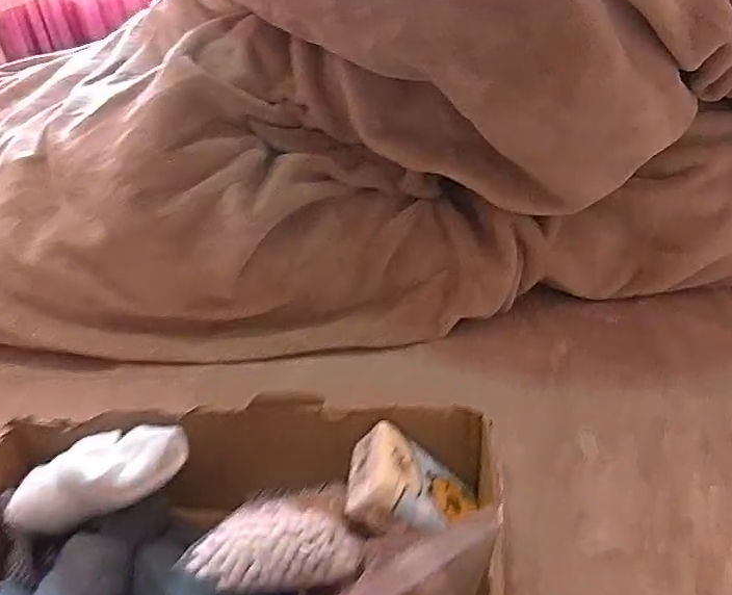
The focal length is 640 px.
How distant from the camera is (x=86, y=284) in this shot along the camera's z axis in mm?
446

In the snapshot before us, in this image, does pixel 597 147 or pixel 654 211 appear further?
pixel 654 211

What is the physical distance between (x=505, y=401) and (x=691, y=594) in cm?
16.4

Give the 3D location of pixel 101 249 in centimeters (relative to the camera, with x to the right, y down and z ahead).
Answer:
(-18.3, -4.0, 42.7)

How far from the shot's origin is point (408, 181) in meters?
0.453

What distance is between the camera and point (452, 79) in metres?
0.324

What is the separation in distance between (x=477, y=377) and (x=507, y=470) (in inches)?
3.25

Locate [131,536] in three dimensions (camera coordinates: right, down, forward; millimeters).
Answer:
(-107, 107, 265)

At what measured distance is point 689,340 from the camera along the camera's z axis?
41.8 centimetres

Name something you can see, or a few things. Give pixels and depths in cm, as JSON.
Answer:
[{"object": "heaped blanket", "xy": [387, 117], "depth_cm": 40.0}]

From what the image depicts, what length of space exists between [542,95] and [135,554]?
306 millimetres

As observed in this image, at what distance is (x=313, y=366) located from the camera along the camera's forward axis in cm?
43.6

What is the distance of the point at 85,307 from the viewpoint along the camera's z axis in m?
0.458

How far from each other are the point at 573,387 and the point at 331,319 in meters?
0.171

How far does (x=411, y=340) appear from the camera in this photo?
17.40 inches

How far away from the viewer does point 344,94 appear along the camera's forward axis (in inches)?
16.26

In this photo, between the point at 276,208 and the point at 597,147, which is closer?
the point at 597,147
